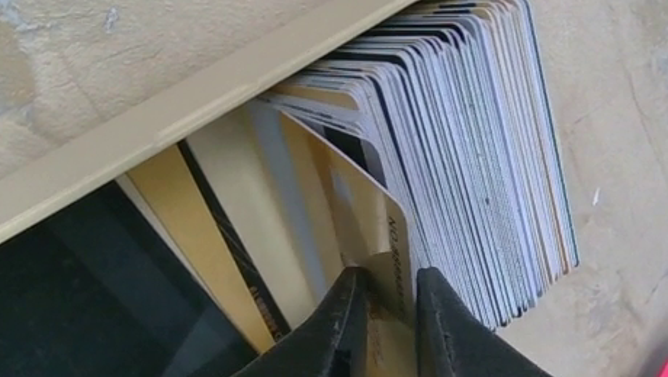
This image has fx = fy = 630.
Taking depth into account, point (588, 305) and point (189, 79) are 22.5 cm apart.
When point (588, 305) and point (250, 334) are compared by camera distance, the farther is point (588, 305).
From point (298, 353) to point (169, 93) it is 9.4 cm.
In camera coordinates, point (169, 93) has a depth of 16.5 cm.
